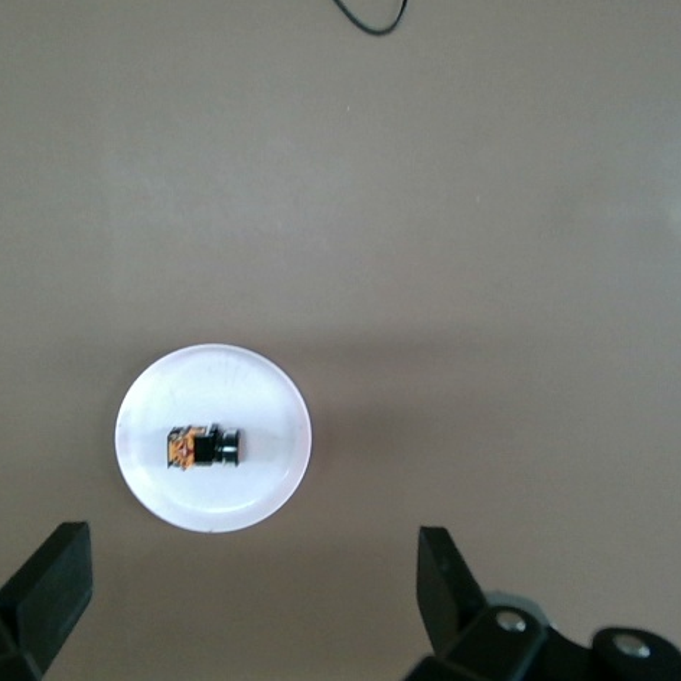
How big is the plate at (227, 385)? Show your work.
Physical size ~ 18.5 cm
Edge pixels: (116, 437), (310, 437)
Size in pixels = 310 - 116 = 194 px
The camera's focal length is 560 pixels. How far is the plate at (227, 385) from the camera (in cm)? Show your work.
Distance from the camera = focal length * physical size / size in pixels = 560 * 18.5 / 194 = 53.4 cm
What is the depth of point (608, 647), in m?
0.097
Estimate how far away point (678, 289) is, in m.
0.559
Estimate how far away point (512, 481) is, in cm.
57.3
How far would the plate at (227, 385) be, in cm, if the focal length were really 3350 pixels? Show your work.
Distance from the camera = focal length * physical size / size in pixels = 3350 * 18.5 / 194 = 319.5 cm
